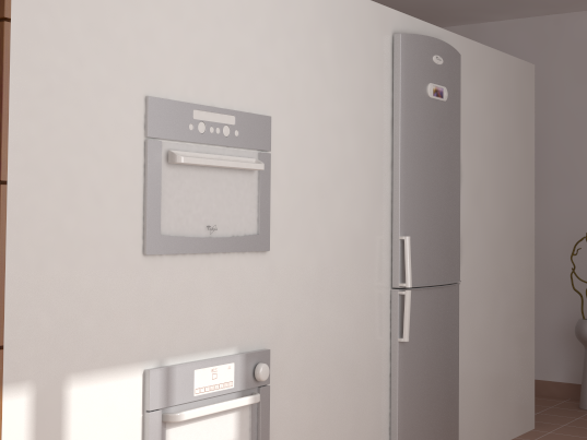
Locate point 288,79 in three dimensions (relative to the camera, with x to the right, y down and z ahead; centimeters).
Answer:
(-2, -49, 336)

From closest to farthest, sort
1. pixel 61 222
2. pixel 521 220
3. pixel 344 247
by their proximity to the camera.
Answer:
pixel 61 222
pixel 344 247
pixel 521 220

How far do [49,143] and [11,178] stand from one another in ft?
0.50

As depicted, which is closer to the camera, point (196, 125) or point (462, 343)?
point (196, 125)

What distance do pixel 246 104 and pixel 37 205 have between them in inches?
37.3

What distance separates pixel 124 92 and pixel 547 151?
4.31 metres

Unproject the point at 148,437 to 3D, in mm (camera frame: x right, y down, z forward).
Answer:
(-411, 613, 2749)

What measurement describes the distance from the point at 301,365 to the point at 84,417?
1.05 metres

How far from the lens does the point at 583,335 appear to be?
19.5 ft

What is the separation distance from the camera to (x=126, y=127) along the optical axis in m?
2.69

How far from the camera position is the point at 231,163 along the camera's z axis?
118 inches

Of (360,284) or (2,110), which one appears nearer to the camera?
(2,110)

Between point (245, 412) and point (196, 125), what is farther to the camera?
point (245, 412)

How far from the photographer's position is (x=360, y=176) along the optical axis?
3780 millimetres

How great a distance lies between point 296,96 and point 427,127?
35.9 inches

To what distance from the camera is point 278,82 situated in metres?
3.31

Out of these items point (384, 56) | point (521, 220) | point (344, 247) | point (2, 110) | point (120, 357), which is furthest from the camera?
point (521, 220)

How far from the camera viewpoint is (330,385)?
11.8 ft

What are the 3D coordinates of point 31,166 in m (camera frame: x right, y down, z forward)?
(-0.66, -0.13, 2.40)

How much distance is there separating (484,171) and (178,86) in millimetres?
2326

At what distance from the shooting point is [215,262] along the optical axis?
303cm

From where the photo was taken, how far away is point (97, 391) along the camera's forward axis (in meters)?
2.61

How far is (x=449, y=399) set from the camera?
4333 mm
